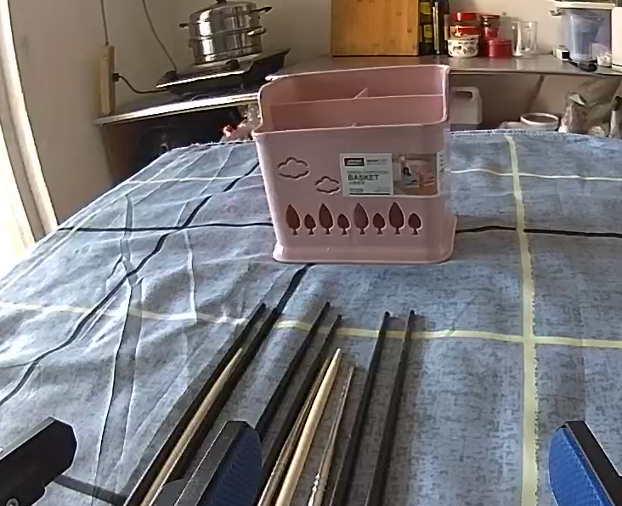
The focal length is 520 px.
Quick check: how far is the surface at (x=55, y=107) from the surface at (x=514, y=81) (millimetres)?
As the crow flies, the surface at (x=55, y=107) to the surface at (x=514, y=81) is 1500 millimetres.

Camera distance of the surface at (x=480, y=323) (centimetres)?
The surface at (x=480, y=323) has a depth from the camera of 31.0 centimetres.

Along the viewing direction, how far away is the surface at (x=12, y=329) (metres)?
Looking through the camera, the surface at (x=12, y=329) is about 0.406 metres away.

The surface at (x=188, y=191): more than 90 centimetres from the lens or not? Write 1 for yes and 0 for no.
0

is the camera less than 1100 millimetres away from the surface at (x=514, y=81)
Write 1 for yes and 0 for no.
0

